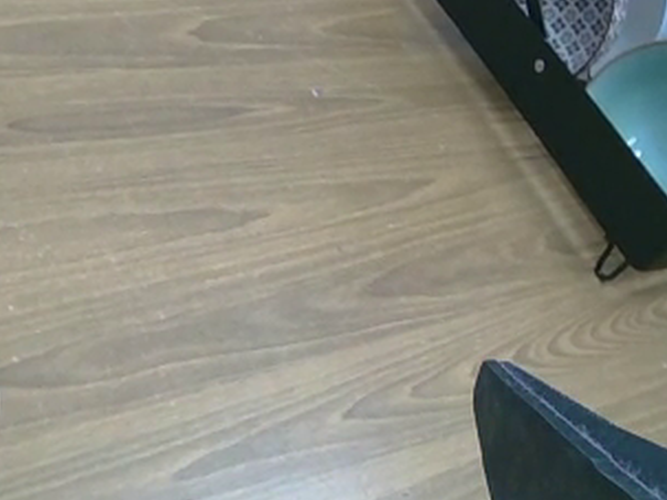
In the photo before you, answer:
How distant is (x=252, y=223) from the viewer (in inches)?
19.41

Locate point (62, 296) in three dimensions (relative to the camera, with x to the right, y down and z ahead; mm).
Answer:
(-132, 23, 412)

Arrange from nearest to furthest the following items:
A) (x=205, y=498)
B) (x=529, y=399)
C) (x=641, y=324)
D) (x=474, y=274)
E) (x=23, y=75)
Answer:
(x=529, y=399) < (x=205, y=498) < (x=23, y=75) < (x=474, y=274) < (x=641, y=324)

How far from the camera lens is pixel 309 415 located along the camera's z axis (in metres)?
0.432

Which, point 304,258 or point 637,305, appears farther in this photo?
point 637,305

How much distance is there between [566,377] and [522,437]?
1.364 feet

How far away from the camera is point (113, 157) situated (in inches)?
18.83

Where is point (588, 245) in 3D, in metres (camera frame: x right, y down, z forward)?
(0.176, -0.003, 0.611)

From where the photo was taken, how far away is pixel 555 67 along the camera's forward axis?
599 mm

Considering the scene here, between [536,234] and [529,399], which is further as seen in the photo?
[536,234]

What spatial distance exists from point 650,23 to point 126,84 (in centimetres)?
38.3

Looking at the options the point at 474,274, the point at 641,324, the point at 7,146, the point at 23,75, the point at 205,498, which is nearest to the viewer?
the point at 205,498

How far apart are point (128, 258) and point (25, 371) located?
0.282ft

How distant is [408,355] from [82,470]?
0.636 feet

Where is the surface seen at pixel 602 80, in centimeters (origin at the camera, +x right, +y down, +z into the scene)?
(19.0, -12.0, 63.0)

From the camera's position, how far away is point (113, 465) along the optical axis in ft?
1.220

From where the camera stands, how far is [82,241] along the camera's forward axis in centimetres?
43.6

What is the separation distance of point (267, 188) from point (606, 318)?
23.8 centimetres

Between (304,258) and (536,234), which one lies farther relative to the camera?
(536,234)

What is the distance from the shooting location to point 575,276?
0.585m

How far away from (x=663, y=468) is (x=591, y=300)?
49.8cm

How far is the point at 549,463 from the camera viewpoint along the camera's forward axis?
113mm

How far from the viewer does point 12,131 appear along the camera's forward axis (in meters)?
0.460
